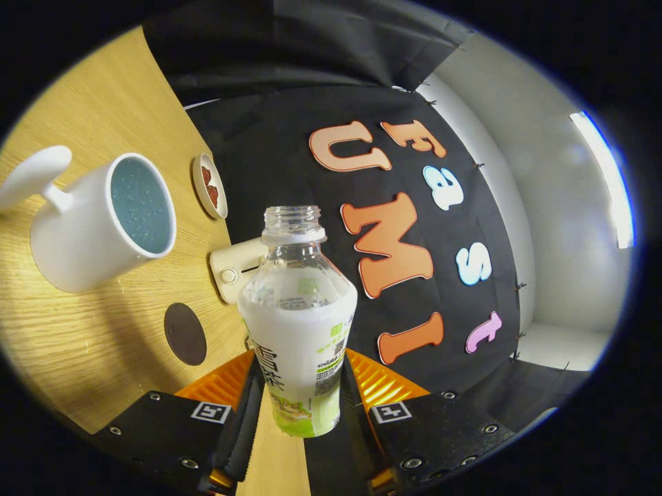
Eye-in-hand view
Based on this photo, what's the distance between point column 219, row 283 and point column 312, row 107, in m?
0.941 meters
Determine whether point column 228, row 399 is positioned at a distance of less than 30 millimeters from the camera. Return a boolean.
False
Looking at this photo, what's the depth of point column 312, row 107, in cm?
83.5 centimeters
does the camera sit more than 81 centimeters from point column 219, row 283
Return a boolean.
False
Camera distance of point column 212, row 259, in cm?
36.7 centimeters
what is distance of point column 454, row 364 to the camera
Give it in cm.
71.3 centimeters
